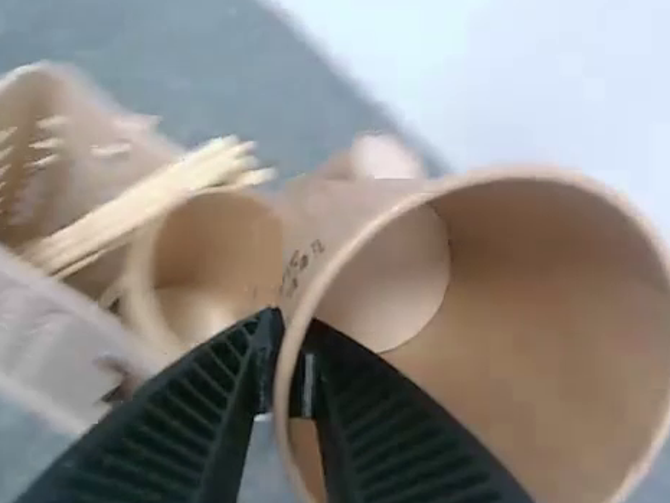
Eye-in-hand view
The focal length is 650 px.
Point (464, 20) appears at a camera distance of 0.534 metres.
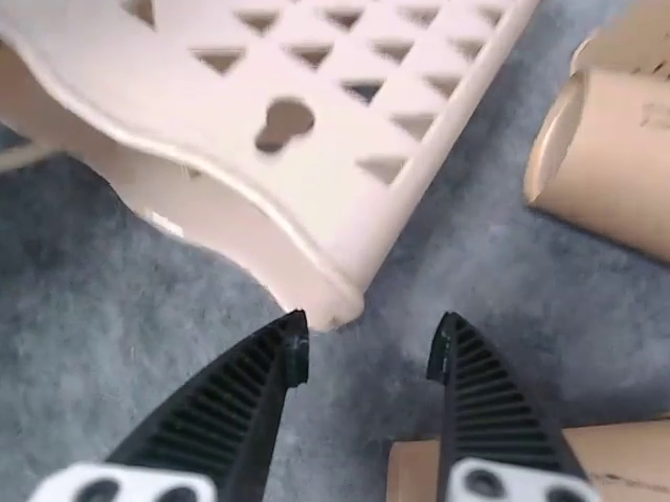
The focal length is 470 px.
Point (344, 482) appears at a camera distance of 0.158 metres.
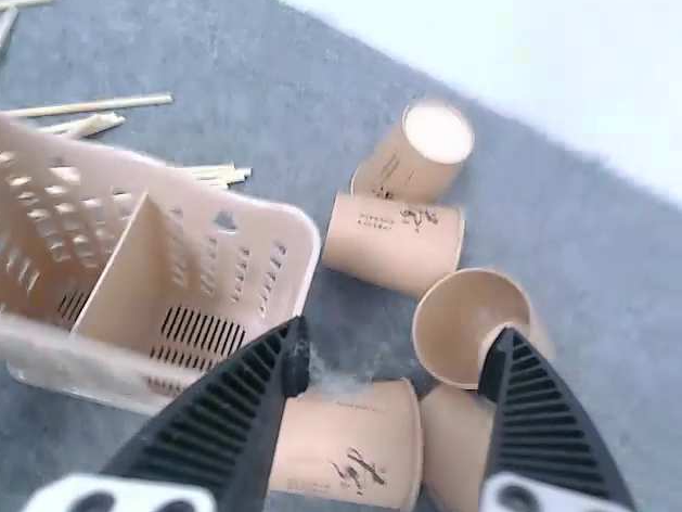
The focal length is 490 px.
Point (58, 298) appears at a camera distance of 0.319 metres.
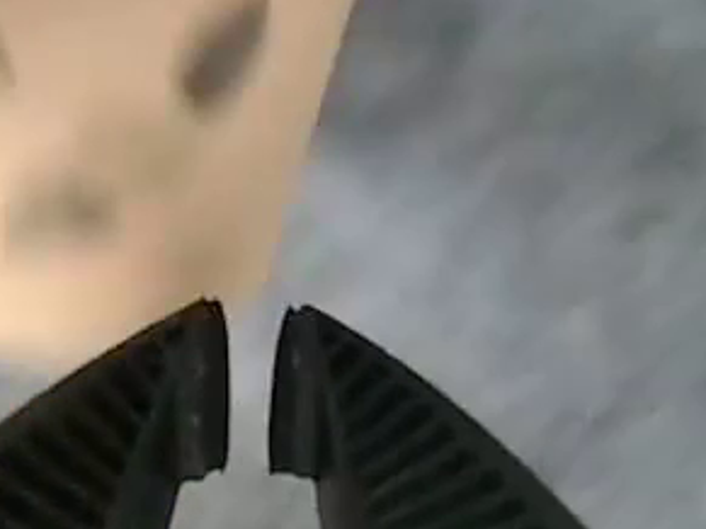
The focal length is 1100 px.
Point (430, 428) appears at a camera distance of 0.111 metres.
